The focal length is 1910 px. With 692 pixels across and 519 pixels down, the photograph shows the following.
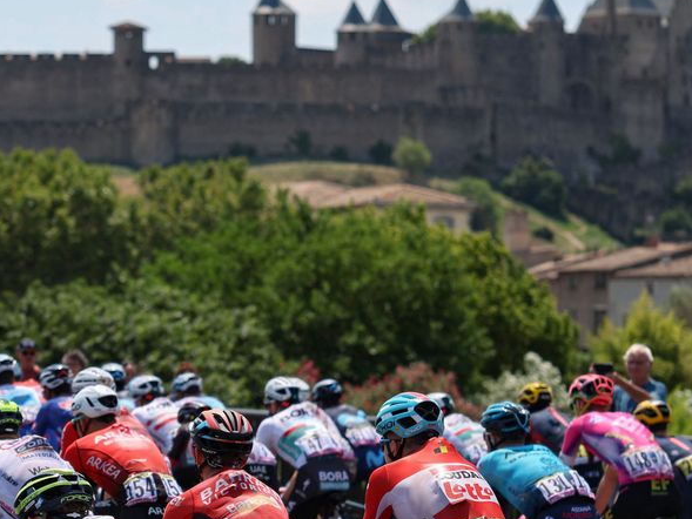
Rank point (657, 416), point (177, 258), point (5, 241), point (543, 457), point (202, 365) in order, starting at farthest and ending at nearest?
point (5, 241)
point (177, 258)
point (202, 365)
point (657, 416)
point (543, 457)

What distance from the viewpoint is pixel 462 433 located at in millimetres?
12366

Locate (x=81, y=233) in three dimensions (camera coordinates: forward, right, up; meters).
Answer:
(72.15, -10.04, 1.01)

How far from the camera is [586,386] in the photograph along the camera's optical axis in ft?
35.8

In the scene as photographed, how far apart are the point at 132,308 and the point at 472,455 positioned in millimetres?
24799

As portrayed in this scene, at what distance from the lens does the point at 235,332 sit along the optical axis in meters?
37.7

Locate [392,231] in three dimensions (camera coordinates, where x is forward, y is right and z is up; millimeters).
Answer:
(51638, 1260, 743)

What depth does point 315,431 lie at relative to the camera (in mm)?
11461

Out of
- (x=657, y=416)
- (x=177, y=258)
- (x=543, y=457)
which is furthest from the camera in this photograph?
(x=177, y=258)

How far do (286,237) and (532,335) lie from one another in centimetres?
1159

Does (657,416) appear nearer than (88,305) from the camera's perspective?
Yes

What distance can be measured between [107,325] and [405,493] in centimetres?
2868

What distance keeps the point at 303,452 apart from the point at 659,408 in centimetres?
208

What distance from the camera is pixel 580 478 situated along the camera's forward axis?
9.42 m

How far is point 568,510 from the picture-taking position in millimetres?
9293

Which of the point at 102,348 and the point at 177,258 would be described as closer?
the point at 102,348

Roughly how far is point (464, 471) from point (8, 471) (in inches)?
99.8

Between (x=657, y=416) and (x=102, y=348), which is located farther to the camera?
(x=102, y=348)

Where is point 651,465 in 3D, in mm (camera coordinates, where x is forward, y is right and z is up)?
(10230, 1616, -1094)

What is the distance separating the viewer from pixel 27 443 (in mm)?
8812

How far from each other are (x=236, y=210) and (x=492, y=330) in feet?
78.4

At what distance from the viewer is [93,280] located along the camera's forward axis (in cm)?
7190

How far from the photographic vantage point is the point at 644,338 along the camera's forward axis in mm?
68984
